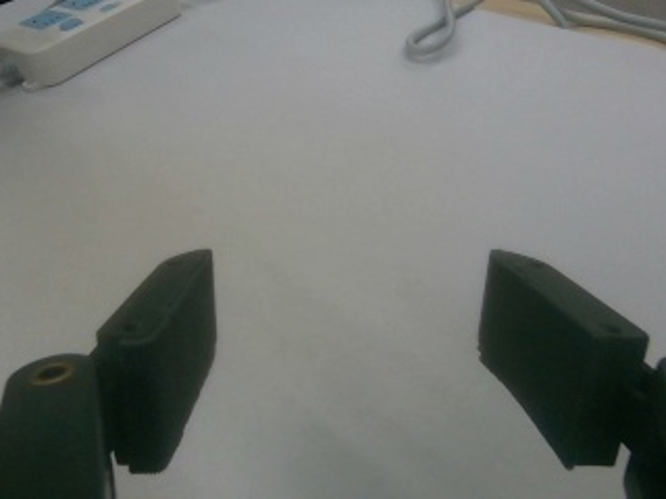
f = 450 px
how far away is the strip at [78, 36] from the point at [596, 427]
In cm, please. Around 41.8 centimetres.
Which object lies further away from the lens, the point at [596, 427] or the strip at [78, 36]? The strip at [78, 36].
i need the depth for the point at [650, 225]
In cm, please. Around 23.9 centimetres.
